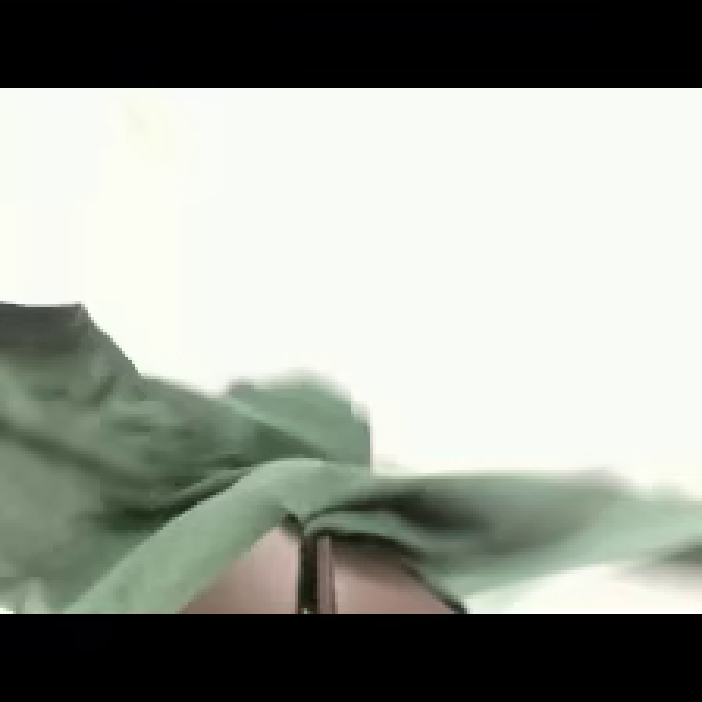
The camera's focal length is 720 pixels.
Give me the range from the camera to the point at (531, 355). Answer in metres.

Around 0.464 m.

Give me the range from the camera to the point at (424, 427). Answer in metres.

Around 0.486 m.

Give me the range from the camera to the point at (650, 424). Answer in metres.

Around 0.429 m.

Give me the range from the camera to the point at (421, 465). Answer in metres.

Around 0.483 m.

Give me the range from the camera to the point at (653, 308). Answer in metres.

Around 0.437 m.

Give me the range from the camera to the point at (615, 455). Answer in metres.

Around 0.434 m.

